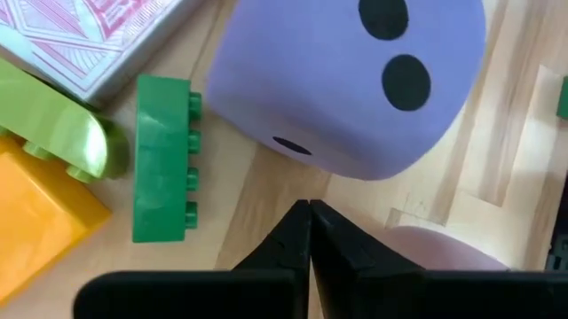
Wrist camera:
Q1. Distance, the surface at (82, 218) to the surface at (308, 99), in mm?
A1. 96

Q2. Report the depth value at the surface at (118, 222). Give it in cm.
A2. 13.4

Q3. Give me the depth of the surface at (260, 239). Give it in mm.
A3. 153

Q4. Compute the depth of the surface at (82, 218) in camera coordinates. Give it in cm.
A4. 10.8

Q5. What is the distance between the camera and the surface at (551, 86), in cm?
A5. 21.3

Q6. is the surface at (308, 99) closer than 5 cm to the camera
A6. No.

